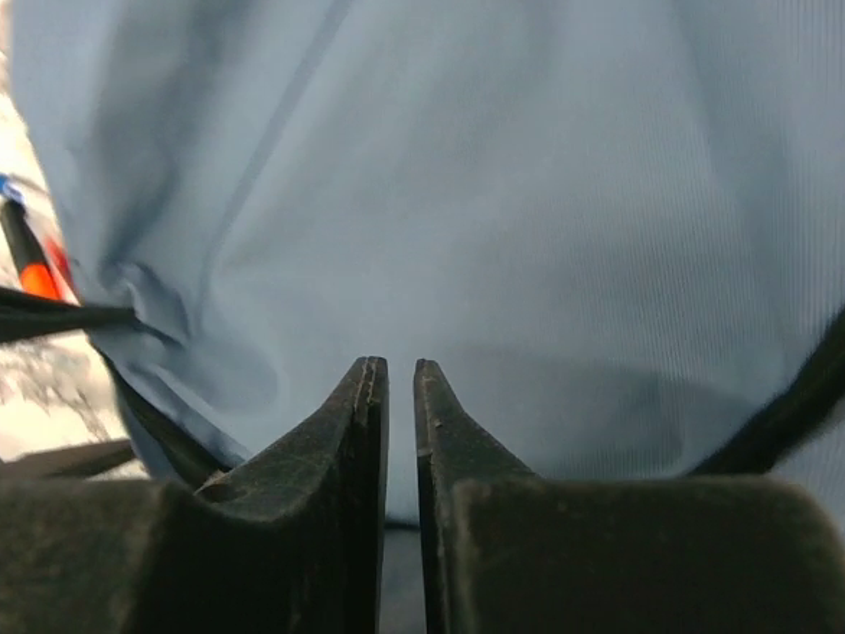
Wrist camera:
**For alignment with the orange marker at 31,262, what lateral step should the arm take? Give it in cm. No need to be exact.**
29 centimeters to the left.

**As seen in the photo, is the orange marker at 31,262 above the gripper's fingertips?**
Yes.

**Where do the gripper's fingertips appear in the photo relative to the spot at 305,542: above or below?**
Above.

